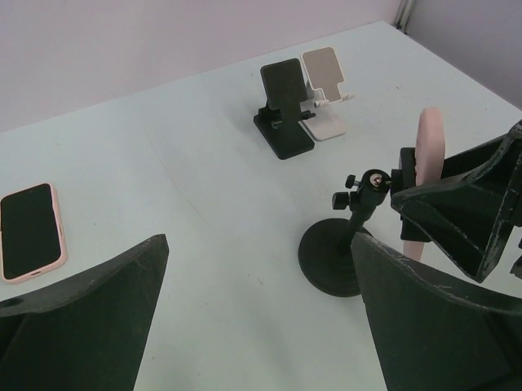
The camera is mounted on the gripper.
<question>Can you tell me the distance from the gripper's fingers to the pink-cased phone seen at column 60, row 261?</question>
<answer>Approximately 38.8 cm</answer>
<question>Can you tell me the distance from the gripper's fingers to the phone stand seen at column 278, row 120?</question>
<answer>Approximately 39.2 cm</answer>
